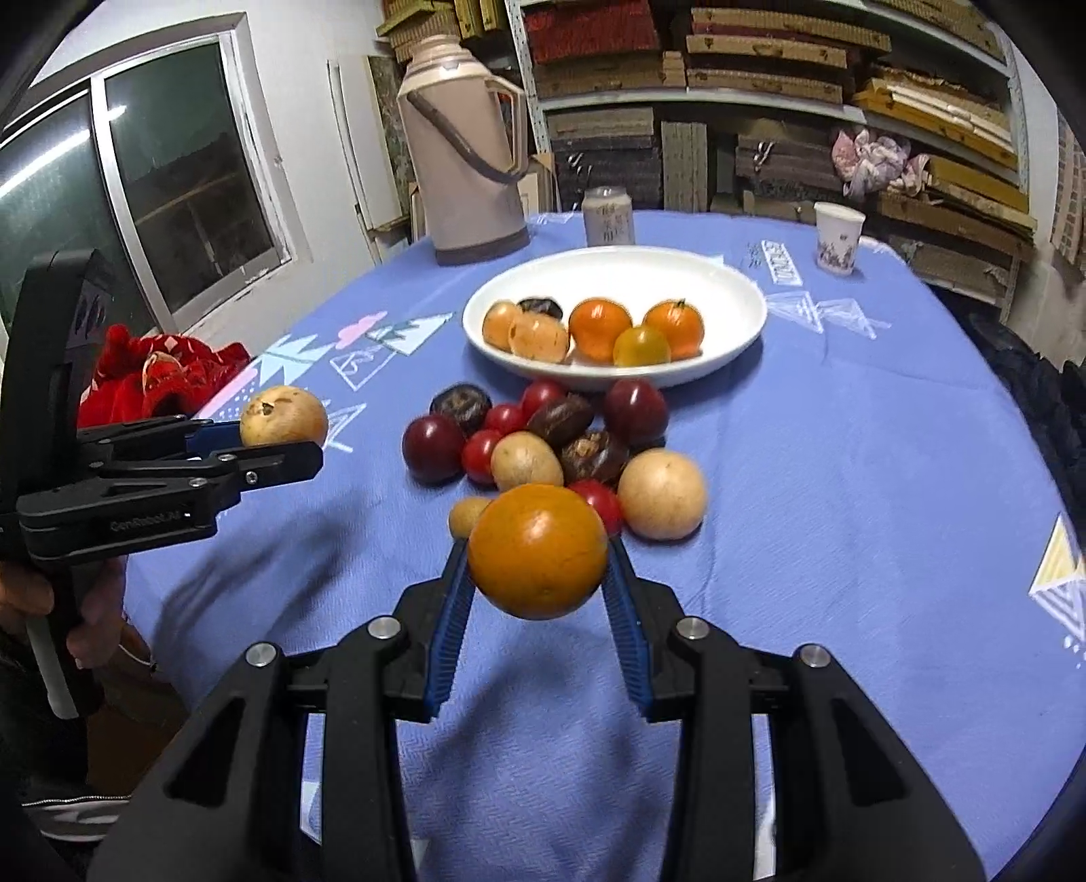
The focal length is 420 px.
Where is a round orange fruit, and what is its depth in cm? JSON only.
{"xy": [538, 549], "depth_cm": 10.0}
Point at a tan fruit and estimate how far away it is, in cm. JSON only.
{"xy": [284, 416], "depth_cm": 16.4}
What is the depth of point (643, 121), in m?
1.072
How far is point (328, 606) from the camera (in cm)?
19.1
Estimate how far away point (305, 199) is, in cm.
116.3
